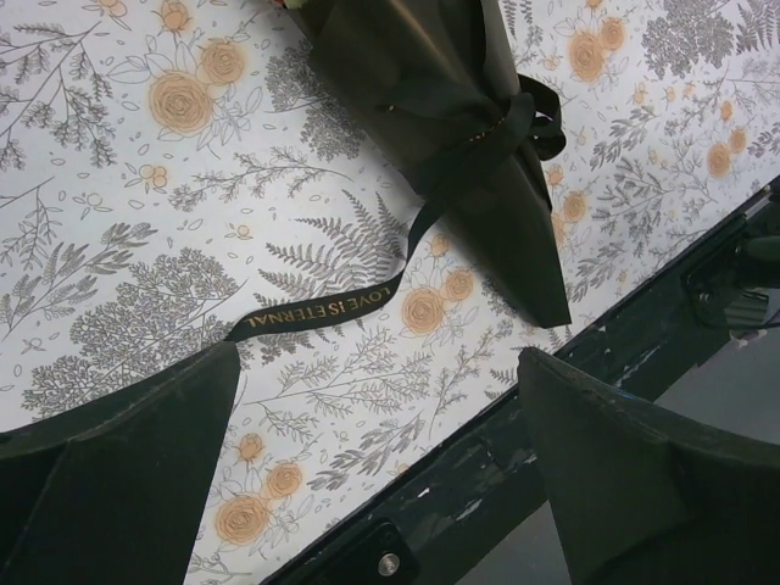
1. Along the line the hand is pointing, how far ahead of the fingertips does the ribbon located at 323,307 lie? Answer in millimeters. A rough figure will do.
145
